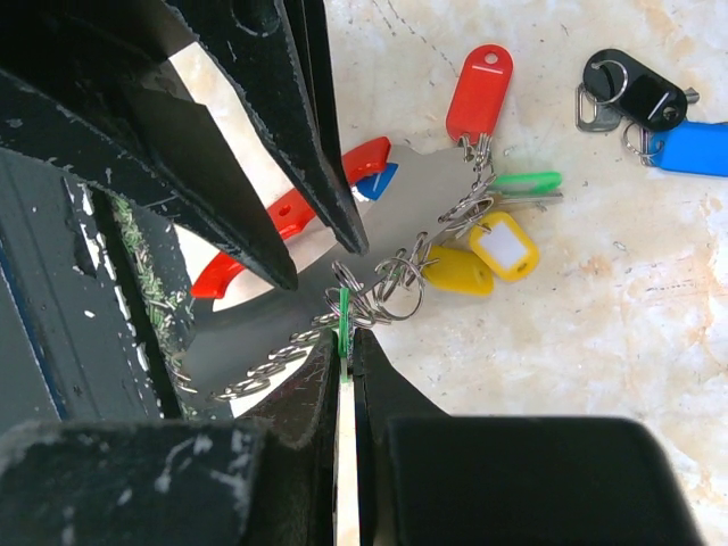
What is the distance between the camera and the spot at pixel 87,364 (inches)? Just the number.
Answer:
10.2
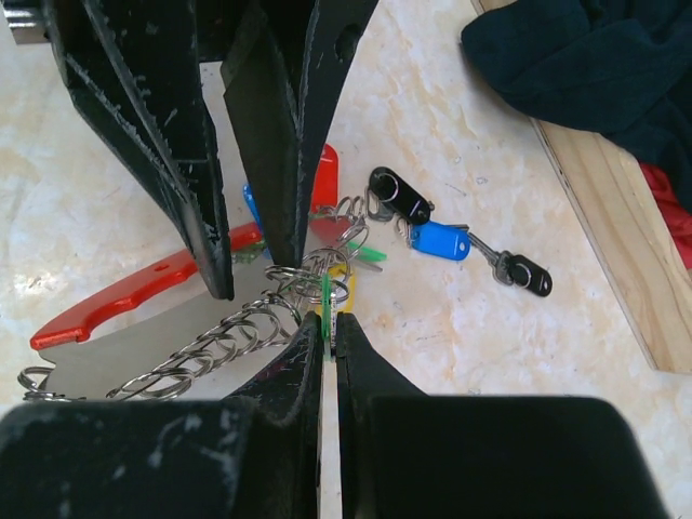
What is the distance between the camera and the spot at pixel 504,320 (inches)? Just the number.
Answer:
12.2
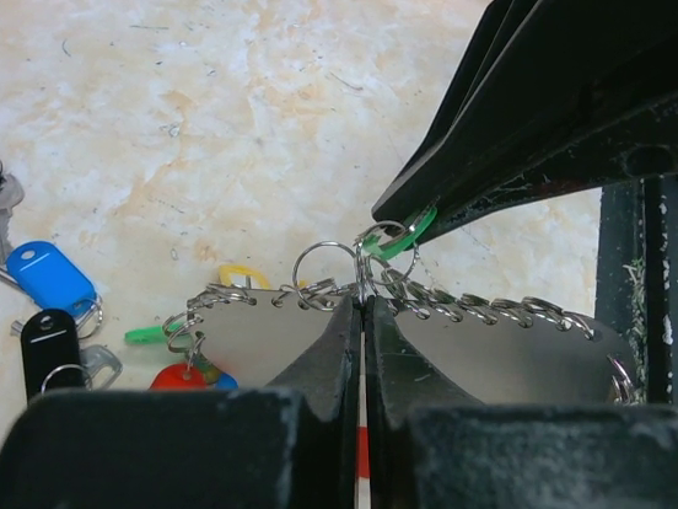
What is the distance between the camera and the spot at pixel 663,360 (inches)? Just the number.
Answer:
9.9
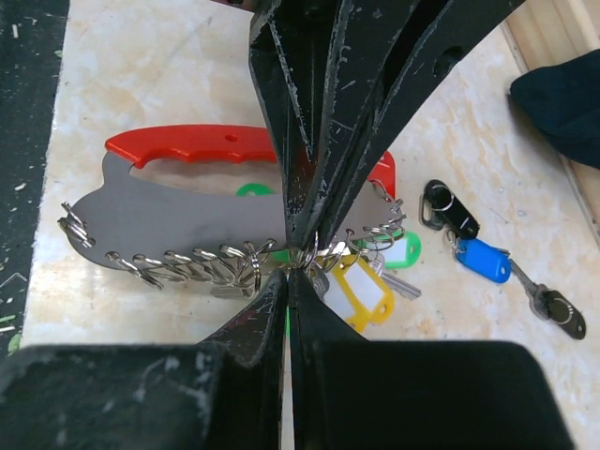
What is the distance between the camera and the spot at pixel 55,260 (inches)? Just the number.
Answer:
6.3
